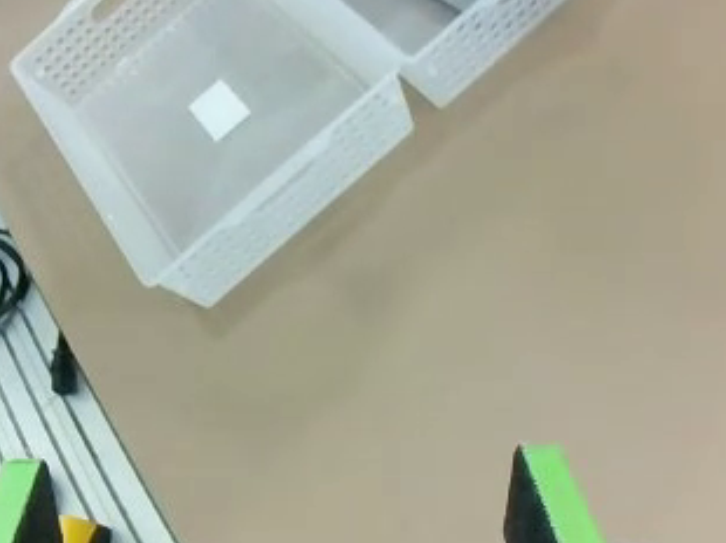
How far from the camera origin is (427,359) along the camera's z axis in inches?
20.30

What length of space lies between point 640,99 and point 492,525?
0.284m

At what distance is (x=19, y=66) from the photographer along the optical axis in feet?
2.155

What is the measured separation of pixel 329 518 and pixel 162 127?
13.52 inches

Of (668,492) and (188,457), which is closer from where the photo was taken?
(668,492)

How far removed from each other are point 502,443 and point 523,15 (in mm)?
284

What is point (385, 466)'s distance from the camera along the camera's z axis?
49.8 cm

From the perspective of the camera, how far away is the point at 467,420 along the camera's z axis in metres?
0.492

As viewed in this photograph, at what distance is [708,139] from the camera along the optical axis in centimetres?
50.6

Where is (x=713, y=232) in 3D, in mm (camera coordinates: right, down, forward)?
(211, -21, 484)

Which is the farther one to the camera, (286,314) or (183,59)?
(183,59)

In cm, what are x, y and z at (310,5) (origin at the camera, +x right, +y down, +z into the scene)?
(-3.6, -19.0, 58.9)

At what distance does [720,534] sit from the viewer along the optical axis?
1.371ft

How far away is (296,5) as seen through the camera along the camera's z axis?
62.1cm

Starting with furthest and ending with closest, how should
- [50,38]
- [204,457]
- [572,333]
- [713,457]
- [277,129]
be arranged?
[50,38], [277,129], [204,457], [572,333], [713,457]

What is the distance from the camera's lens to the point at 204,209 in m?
0.616

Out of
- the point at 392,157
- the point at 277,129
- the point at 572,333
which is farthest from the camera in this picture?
the point at 277,129

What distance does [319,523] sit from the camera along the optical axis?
0.496 m

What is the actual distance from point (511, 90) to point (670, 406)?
9.43 inches

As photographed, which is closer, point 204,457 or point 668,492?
point 668,492

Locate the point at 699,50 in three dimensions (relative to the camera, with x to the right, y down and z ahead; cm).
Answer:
(22.9, -14.5, 53.2)

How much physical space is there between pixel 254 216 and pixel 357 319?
0.303 ft

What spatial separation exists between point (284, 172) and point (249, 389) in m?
0.144
